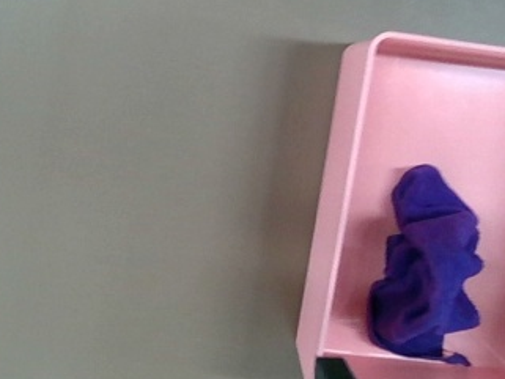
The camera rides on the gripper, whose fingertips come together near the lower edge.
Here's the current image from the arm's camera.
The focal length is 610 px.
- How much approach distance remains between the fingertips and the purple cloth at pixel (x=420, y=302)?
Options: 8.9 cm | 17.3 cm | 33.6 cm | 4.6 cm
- 33.6 cm
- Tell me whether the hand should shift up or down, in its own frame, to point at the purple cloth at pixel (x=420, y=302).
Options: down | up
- down
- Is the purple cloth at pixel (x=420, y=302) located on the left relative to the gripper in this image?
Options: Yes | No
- No
